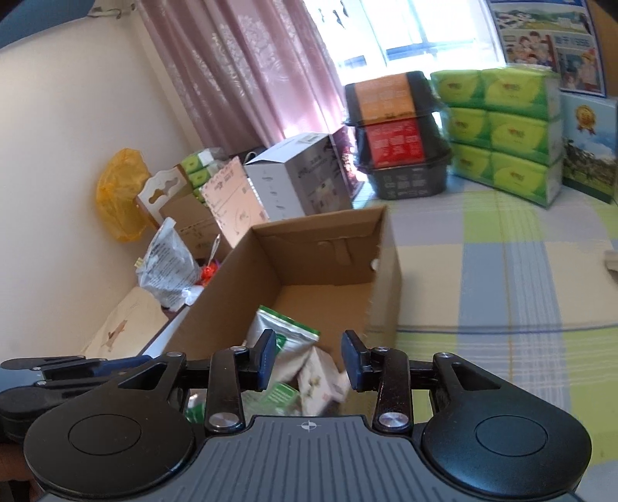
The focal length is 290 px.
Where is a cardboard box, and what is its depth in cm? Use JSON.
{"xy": [297, 178], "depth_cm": 49.5}
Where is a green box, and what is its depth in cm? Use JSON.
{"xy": [535, 140], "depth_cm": 33.9}
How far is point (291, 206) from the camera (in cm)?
53.7
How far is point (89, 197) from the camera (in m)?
1.22
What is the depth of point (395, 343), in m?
0.34
